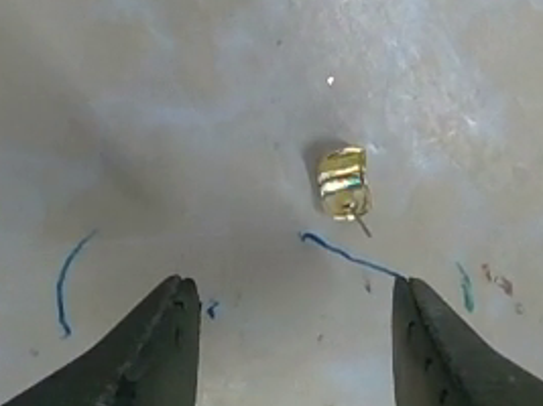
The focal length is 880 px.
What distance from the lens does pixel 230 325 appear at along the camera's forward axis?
0.563 ft

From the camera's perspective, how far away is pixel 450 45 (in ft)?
0.548

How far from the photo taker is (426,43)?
16.6 cm

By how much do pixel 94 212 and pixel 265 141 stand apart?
0.034 meters

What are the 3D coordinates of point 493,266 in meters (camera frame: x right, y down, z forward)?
(0.046, 0.013, 0.181)

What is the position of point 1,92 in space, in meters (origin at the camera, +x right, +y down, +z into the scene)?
(-0.046, -0.019, 0.151)

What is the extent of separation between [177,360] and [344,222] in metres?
0.061

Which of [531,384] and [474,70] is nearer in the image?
[531,384]

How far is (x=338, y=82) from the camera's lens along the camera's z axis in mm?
164

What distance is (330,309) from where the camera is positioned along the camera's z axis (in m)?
0.175

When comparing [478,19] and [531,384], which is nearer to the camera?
[531,384]

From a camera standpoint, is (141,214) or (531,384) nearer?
(531,384)

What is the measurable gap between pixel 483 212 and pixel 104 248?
0.247ft

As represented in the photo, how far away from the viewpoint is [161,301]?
131 millimetres

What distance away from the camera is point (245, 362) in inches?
6.86

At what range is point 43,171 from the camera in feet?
0.513

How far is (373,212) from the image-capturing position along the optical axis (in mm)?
172

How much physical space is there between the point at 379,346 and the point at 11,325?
0.237 feet

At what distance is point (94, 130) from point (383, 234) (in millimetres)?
59

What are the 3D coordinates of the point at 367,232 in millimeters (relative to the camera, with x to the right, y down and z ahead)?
(19, 6, 173)

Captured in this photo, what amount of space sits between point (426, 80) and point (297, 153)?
28mm
